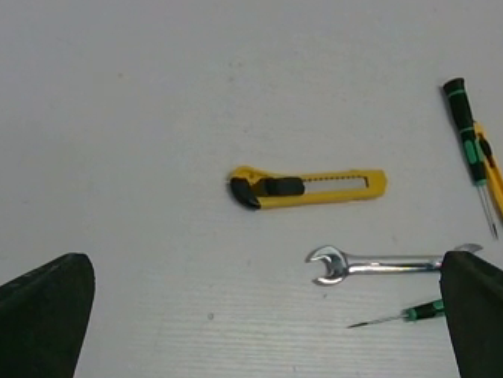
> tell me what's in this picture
a yellow and black utility knife, a silver wrench and a couple of green and black screwdrivers lie on a pale surface, with dark gripper fingers at the lower corners.
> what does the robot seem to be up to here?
it looks like the gripper is hovering over some hand tools, maybe about to pick one up.
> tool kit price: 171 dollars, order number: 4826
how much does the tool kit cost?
the tool kit costs 171 dollars.
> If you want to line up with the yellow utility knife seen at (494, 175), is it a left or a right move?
Right!
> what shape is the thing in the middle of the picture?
it's long and narrow, roughly like a bar.
